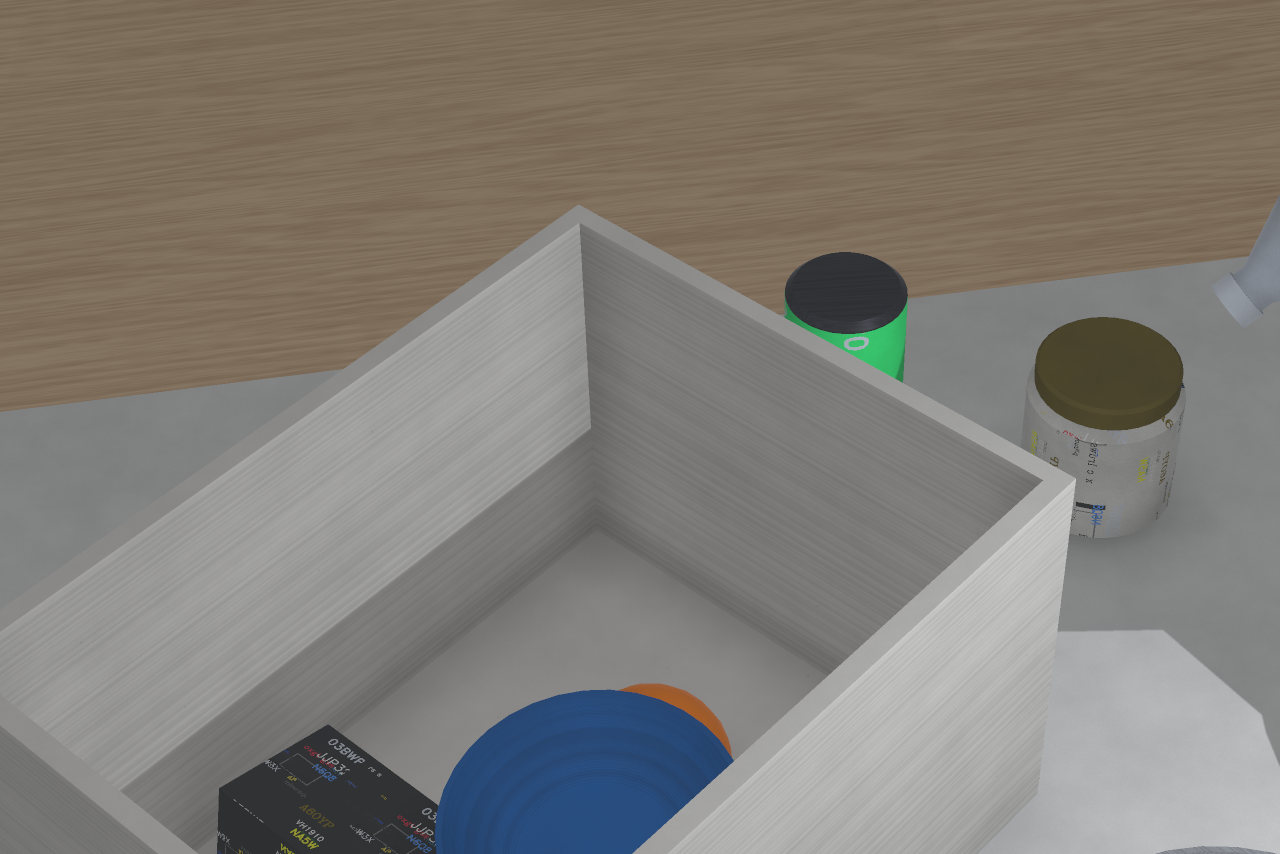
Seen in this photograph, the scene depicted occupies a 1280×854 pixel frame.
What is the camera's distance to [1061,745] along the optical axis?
1.313 m

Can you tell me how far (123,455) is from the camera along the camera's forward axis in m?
1.487

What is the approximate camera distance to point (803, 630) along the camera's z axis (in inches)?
52.73

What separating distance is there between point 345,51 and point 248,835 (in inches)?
85.72

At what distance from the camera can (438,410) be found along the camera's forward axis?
4.139 feet

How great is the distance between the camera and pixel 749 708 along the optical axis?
1.333m

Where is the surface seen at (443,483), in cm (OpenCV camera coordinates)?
(-9.8, 2.8, 129.4)

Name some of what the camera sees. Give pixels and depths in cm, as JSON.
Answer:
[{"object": "jar", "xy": [1108, 420], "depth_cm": 135.4}]

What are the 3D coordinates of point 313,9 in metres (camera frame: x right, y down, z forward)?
(-0.420, -0.537, 3.335)

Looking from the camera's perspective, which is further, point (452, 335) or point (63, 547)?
point (63, 547)

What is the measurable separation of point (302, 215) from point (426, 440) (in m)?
1.803

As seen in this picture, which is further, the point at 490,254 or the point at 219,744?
the point at 490,254

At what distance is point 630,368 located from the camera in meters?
1.319

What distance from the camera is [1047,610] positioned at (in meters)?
1.187

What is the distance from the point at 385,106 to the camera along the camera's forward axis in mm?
3178

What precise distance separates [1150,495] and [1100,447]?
0.054 meters

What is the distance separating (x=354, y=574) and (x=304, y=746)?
90 mm
